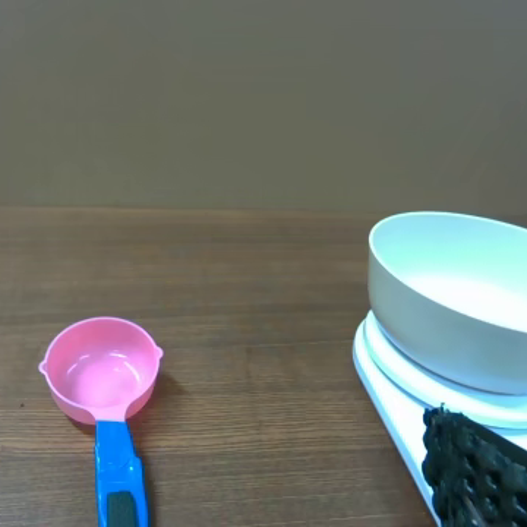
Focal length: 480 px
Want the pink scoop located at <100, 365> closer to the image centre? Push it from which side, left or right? left
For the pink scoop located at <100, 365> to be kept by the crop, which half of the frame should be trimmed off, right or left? right
